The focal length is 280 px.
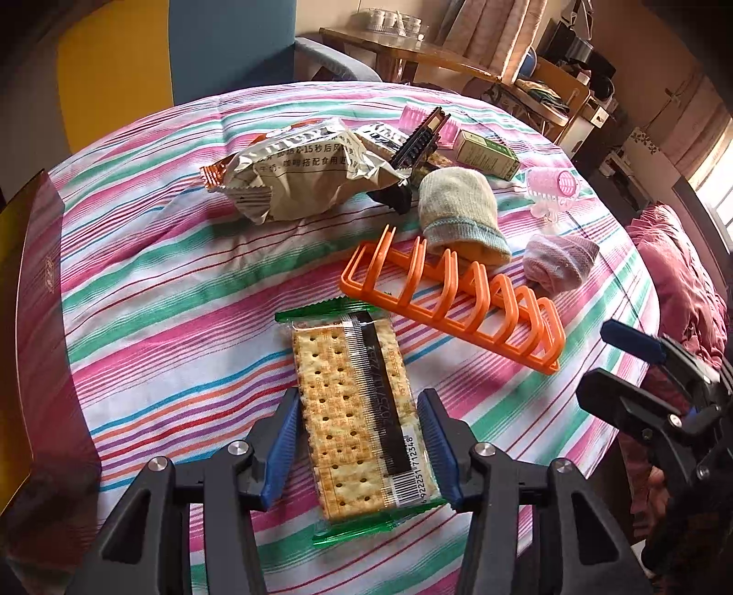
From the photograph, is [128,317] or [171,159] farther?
[171,159]

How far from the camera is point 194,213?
0.534 feet

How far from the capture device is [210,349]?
0.414 ft

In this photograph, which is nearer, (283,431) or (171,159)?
(283,431)

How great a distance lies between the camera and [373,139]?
21.2 centimetres

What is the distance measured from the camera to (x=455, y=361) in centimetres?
14.6

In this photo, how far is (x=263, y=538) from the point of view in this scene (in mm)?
90

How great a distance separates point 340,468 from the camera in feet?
0.32

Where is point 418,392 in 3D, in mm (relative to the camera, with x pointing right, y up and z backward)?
(29, -36, -135)

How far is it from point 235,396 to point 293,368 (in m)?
0.03

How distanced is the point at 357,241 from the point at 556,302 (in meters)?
0.16

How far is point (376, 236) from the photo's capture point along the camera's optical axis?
0.18 metres

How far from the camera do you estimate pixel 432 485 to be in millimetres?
97

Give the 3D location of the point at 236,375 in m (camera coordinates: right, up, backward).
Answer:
(-0.059, -0.027, -0.123)

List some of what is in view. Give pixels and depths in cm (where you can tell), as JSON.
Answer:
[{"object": "black comb", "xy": [419, 146], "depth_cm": 18.9}, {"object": "silver snack bag", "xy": [302, 169], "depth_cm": 13.2}, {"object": "orange rack", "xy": [451, 300]}, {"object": "green carton", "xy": [488, 153], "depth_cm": 23.6}, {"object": "cream sock", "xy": [458, 212], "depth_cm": 15.3}]

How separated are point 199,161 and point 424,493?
11.06 inches

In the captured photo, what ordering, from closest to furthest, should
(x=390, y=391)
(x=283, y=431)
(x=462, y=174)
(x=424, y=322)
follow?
(x=283, y=431) < (x=390, y=391) < (x=424, y=322) < (x=462, y=174)

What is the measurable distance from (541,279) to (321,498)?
0.634 ft
